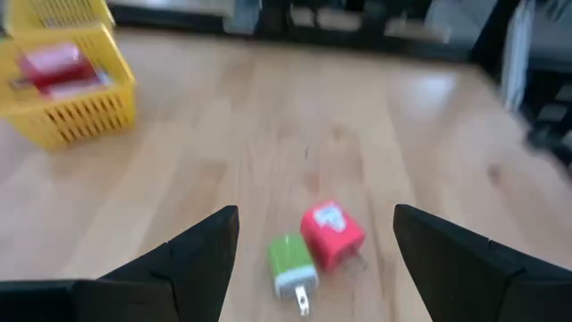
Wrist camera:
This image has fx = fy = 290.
- Which way along the image's horizontal axis does the yellow bin @ <56, 122> need to go to meet the red block @ <332, 233>? Reply with left or right.
- right
- Would going 0.07m forward leave the gripper's fingertips short of the yellow bin @ <56, 122>? (yes/no)
- yes
- Starting from the red block @ <332, 233>, which way in the image do you go to reach the yellow bin @ <56, 122>: up or down?
- up
